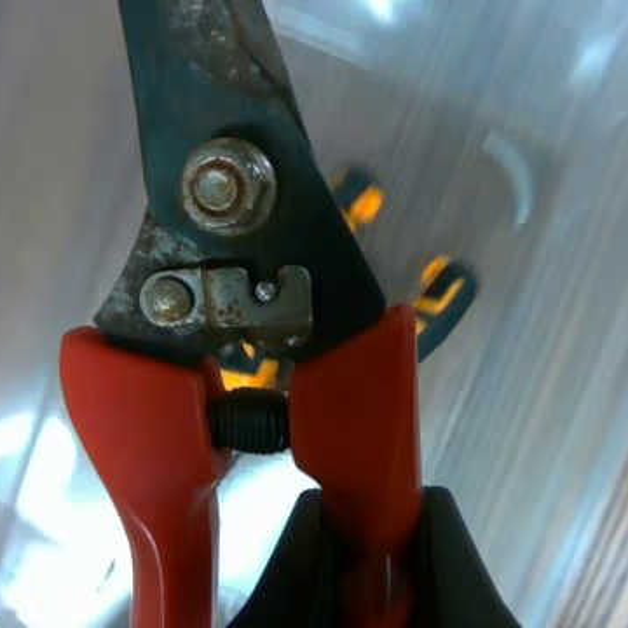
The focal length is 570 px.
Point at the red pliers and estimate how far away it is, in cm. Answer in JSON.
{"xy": [245, 271], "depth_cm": 7.5}
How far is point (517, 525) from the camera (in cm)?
25.0
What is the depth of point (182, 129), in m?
0.072
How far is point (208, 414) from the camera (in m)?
0.080
